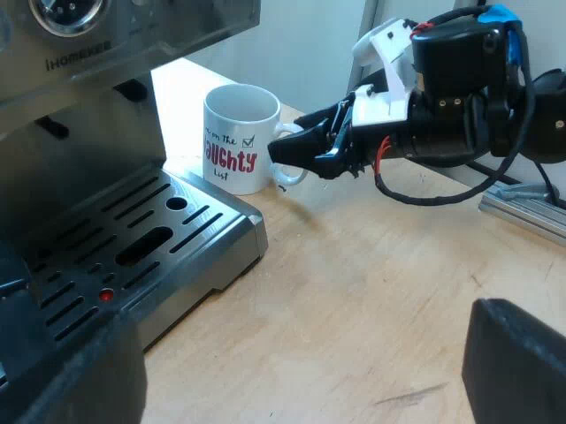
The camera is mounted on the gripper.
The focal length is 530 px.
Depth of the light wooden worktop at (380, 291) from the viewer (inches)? 20.1 in
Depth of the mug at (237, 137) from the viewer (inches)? 21.3 in
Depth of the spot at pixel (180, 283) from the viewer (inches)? 16.6 in
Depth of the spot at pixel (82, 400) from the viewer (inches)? 3.5 in
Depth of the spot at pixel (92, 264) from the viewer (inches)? 16.4 in
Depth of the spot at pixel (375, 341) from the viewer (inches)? 18.3 in
